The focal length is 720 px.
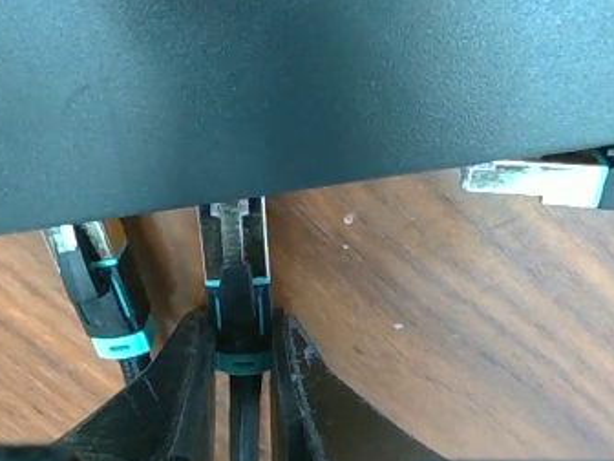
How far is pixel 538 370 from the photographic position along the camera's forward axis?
15.5 cm

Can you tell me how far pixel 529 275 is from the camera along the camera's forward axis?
14.3cm

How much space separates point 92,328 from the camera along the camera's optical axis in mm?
137

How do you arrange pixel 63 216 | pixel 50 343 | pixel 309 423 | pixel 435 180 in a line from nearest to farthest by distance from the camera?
pixel 309 423
pixel 63 216
pixel 435 180
pixel 50 343

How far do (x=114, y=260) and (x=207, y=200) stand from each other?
34 mm

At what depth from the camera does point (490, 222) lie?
0.450 ft

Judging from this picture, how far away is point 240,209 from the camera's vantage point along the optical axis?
12.4cm

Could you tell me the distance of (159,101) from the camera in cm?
10.0

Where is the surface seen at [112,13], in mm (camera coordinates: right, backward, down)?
(-26, -95, -29)

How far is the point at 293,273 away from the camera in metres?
0.145

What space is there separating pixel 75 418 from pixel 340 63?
0.377ft

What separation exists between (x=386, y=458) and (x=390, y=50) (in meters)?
0.050

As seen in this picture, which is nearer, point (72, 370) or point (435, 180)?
point (435, 180)

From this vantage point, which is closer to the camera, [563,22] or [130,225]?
[563,22]

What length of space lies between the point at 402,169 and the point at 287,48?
24 millimetres

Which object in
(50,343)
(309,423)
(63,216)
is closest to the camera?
(309,423)

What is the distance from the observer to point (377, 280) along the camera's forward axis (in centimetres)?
14.5

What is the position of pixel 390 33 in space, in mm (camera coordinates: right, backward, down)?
(10, -93, -25)

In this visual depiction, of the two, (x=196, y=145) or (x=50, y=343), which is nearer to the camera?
(x=196, y=145)

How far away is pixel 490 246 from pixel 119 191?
71 mm

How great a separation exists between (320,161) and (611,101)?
0.039 m

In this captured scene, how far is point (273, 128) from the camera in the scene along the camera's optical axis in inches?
3.98

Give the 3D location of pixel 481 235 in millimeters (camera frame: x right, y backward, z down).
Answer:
(33, -139, 1)
